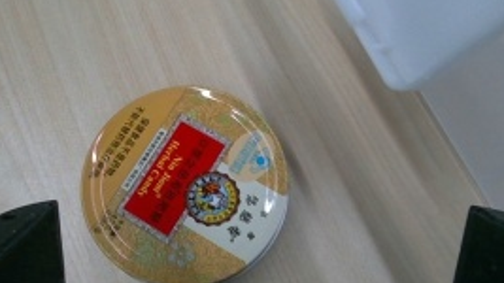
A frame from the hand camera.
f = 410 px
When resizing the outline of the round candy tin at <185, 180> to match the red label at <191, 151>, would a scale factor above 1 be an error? yes
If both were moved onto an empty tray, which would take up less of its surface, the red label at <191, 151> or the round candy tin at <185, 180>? the red label
